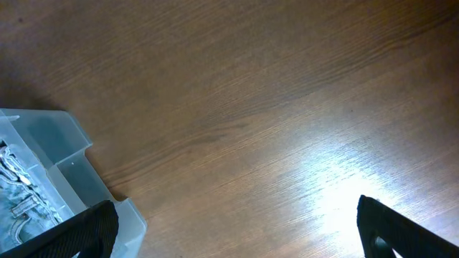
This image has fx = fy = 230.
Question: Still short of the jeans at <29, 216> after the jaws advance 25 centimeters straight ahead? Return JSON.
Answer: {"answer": false}

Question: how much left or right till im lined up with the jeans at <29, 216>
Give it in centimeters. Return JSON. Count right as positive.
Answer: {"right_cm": -24.1}

